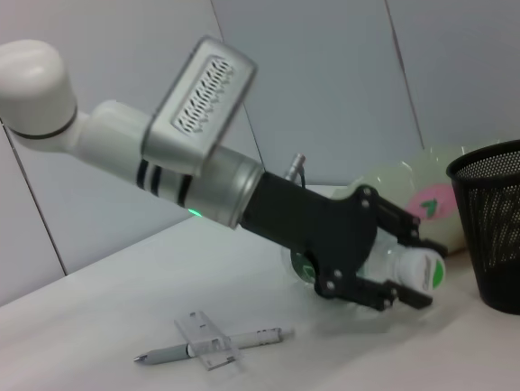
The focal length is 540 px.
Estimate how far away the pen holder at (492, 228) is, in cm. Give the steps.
Physical span ≈ 11.4 cm
Edge pixels: (483, 148), (483, 299)
Apparent span = 299 − 148 = 151 px
Distance = focal length × physical span / apparent span = 540 × 11.4 / 151 = 40.8 cm
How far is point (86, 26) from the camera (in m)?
0.871
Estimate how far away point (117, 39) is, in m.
0.895
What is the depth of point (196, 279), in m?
0.659
